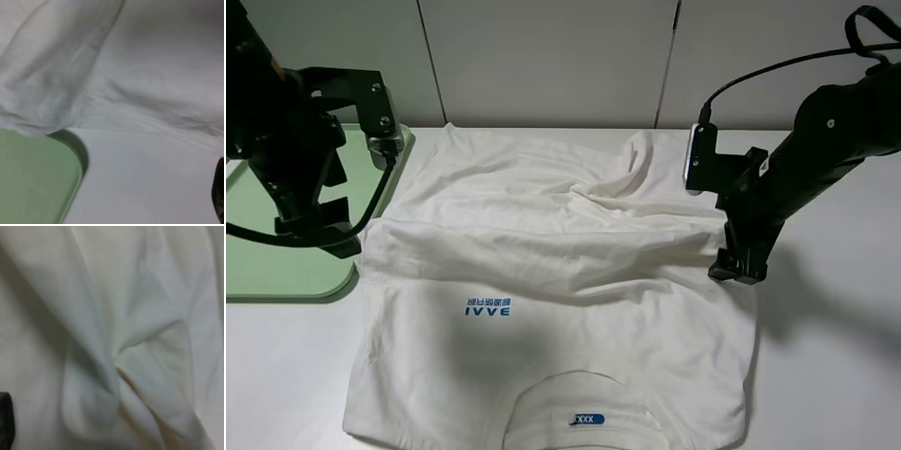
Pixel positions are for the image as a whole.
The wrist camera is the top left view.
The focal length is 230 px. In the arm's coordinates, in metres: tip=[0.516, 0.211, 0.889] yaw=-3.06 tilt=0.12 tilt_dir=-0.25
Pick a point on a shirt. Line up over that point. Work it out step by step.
Shirt: pixel (31, 102)
Where the gripper would land: (106, 98)
Offset right in the image ≈ -0.064 m
Offset up in the image ≈ 0.002 m
Image right, in the arm's axes = (cos(yaw), sin(yaw)) = (cos(-3.06), sin(-3.06)) = (-0.997, -0.082)
Image up, in the arm's axes = (-sin(yaw), cos(yaw)) = (0.082, -0.997)
Move = offset right × image right + offset up × image up = -0.064 × (-0.997, -0.082) + 0.002 × (0.082, -0.997) = (0.064, 0.003) m
Goal = tip + move = (0.516, 0.211) + (0.064, 0.003) = (0.580, 0.214) m
Distance to move = √(0.064² + 0.003²) = 0.064 m
Already lined up (within 0.02 m)? 0.064 ≥ 0.02, so no
